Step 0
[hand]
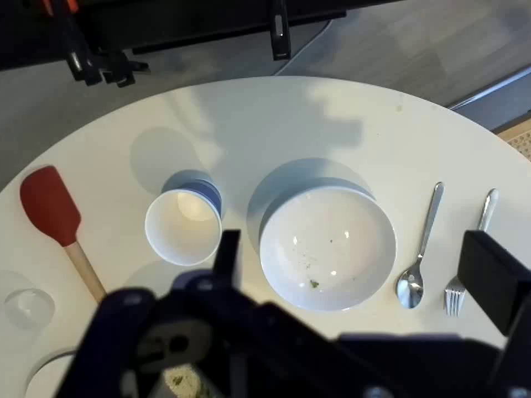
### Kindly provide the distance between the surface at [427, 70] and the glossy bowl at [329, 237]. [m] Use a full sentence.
As the crow flies, the surface at [427, 70] to the glossy bowl at [329, 237] is 0.895 meters.

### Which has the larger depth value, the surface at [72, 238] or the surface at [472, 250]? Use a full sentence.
Between the surface at [472, 250] and the surface at [72, 238], the one that lies farther from the camera is the surface at [72, 238].

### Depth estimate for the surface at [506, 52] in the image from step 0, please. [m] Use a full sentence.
The surface at [506, 52] in the image from step 0 lies at roughly 1.214 meters from the camera.

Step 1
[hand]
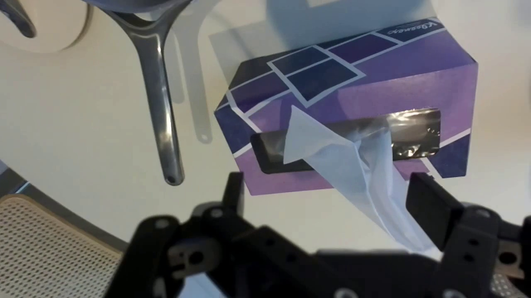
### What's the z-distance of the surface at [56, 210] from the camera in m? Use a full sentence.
Looking through the camera, the surface at [56, 210] is about 0.993 meters away.

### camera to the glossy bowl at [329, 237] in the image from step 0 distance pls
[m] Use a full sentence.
The glossy bowl at [329, 237] in the image from step 0 sits 0.566 meters from the camera.

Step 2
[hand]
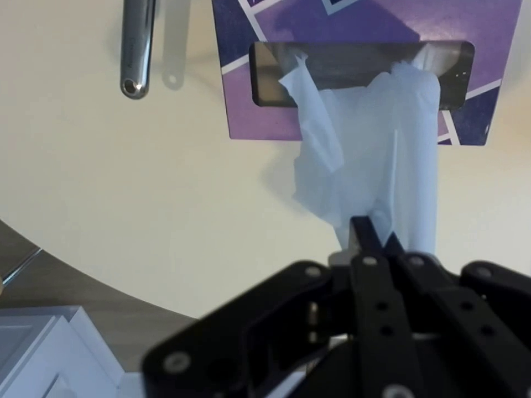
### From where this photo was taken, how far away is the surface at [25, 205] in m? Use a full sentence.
The image puts the surface at [25, 205] at a depth of 0.647 meters.

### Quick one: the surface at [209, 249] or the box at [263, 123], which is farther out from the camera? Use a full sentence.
Of the box at [263, 123] and the surface at [209, 249], the camera is farther from the surface at [209, 249].

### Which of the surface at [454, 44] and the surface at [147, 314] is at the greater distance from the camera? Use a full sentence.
Of the surface at [454, 44] and the surface at [147, 314], the one farther from the camera is the surface at [147, 314].

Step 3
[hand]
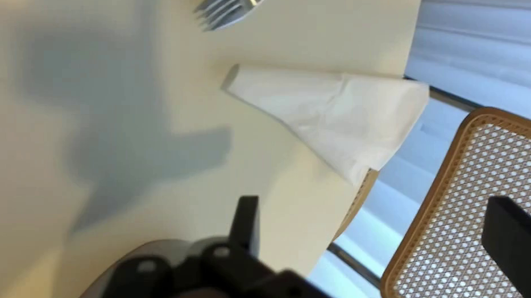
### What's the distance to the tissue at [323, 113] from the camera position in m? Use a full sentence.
In camera coordinates, the tissue at [323, 113] has a depth of 0.409 meters.

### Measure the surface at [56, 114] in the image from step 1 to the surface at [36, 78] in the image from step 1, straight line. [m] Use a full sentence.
In the real scene, the surface at [56, 114] in the image from step 1 and the surface at [36, 78] in the image from step 1 are separated by 0.064 meters, point to point.

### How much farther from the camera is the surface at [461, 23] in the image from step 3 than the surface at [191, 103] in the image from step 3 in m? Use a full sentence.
The surface at [461, 23] in the image from step 3 is more remote from the camera than the surface at [191, 103] in the image from step 3 by 0.799 meters.

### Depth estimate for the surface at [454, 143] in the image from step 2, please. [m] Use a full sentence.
The surface at [454, 143] in the image from step 2 appears at a camera distance of 0.341 meters.

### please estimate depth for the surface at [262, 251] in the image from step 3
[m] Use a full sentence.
The surface at [262, 251] in the image from step 3 lies at roughly 0.438 meters from the camera.

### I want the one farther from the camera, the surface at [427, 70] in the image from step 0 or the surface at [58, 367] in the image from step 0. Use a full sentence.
Comparing the surface at [427, 70] in the image from step 0 with the surface at [58, 367] in the image from step 0, the object at greater depth is the surface at [427, 70] in the image from step 0.

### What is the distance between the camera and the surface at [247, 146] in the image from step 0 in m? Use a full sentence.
Seen from the camera, the surface at [247, 146] in the image from step 0 lies at a depth of 0.541 meters.

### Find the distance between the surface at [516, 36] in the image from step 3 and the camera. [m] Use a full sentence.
The surface at [516, 36] in the image from step 3 lies at roughly 1.041 meters from the camera.

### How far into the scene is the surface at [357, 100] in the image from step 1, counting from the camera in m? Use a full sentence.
The surface at [357, 100] in the image from step 1 is at a depth of 0.268 meters.

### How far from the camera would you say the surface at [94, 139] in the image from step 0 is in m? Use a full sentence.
In camera coordinates, the surface at [94, 139] in the image from step 0 has a depth of 0.542 meters.

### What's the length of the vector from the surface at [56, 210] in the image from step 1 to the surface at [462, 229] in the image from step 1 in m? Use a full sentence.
The estimated distance from the surface at [462, 229] in the image from step 1 to the surface at [56, 210] in the image from step 1 is 1.181 meters.

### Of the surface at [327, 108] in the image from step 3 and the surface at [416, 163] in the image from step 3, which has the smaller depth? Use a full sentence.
Comparing the surface at [327, 108] in the image from step 3 with the surface at [416, 163] in the image from step 3, the nearer to the camera is the surface at [327, 108] in the image from step 3.

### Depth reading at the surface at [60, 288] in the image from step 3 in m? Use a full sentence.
The camera is separated from the surface at [60, 288] in the image from step 3 by 0.349 meters.

